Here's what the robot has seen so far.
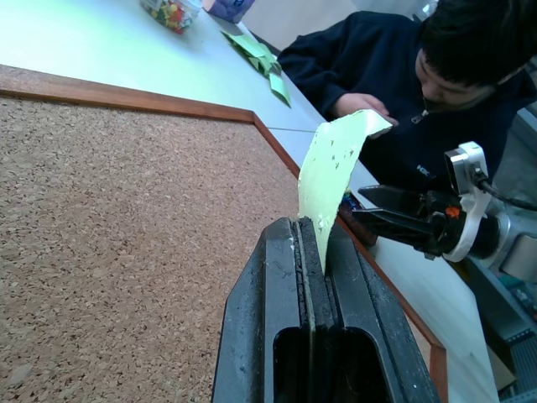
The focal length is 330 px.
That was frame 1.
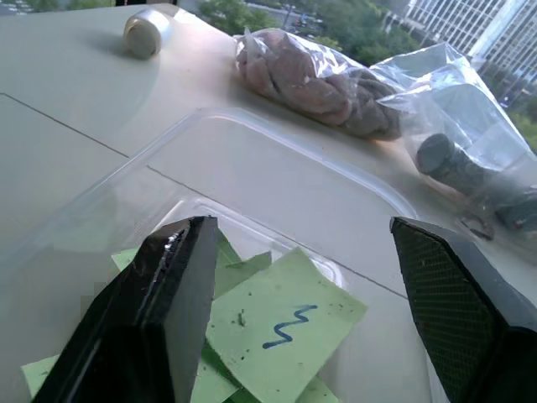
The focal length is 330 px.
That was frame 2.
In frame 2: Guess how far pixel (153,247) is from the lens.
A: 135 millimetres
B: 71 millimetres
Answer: B
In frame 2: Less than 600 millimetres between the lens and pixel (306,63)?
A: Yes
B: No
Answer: A
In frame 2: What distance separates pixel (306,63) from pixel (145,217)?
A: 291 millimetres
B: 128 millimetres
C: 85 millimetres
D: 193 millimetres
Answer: A
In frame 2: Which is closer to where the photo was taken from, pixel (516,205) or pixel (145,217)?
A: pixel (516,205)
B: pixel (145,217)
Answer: B
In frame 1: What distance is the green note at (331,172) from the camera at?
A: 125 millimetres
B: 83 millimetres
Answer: B
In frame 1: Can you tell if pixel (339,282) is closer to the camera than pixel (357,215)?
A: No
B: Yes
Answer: B
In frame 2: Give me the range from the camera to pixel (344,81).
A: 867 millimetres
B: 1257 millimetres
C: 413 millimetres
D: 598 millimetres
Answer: C
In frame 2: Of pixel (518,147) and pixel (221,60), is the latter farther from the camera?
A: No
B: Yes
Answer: B
